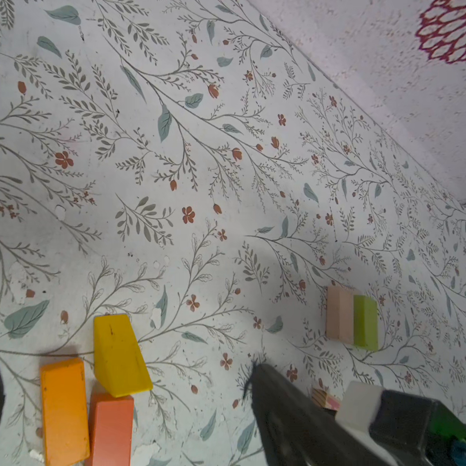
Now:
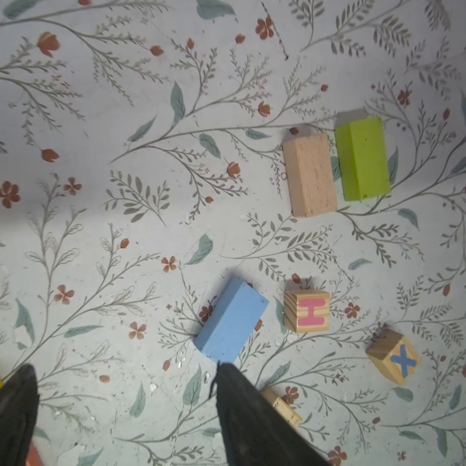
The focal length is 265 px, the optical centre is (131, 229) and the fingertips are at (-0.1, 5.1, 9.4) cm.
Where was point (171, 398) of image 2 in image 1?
[230, 437]
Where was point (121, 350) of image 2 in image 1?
[212, 371]
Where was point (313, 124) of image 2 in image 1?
[342, 285]
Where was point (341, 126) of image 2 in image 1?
[358, 295]
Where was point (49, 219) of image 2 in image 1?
[203, 246]
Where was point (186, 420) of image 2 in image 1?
[234, 465]
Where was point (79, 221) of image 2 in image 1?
[218, 259]
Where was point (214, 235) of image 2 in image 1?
[285, 320]
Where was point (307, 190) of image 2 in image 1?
[341, 321]
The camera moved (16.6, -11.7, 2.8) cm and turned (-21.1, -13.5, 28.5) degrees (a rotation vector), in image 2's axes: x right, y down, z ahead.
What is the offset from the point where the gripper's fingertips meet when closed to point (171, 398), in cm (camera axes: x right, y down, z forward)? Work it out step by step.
In image 1: (230, 437)
Lens distortion: small
With the camera's turn undone = (230, 437) rotated by (21.1, 13.5, -28.5) degrees = (351, 251)
Disparity in x = 351 - 171 = 180 px
Pixels from centre = 351 - 131 = 220 px
Depth = (focal length * move right - pixels from centre * move ahead) / disparity = (265 * 16.6 - 220 * 2.8) / 180 = (4399 - 616) / 180 = 3783 / 180 = 21.0 cm
Right of the camera ≈ 3.2 cm
Down from the camera ≈ 12.6 cm
Offset = (right, down, depth) - fingertips = (3.2, 12.6, 21.0) - (-0.1, 5.1, 9.4) = (3.3, 7.5, 11.6) cm
Between the fingers? no
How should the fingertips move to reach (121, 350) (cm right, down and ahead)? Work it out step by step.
In image 1: (212, 371)
Lens distortion: small
With the camera's turn undone = (212, 371) rotated by (21.1, 13.5, -28.5) degrees = (312, 204)
Disparity in x = 312 - 121 = 191 px
Pixels from centre = 312 - 131 = 181 px
Depth = (focal length * move right - pixels from centre * move ahead) / disparity = (265 * 16.6 - 181 * 2.8) / 191 = (4399 - 506.8) / 191 = 3892.2 / 191 = 20.4 cm
Right of the camera ≈ -0.7 cm
Down from the camera ≈ 8.7 cm
Offset = (right, down, depth) - fingertips = (-0.7, 8.7, 20.4) - (-0.1, 5.1, 9.4) = (-0.6, 3.6, 11.0) cm
Between the fingers? no
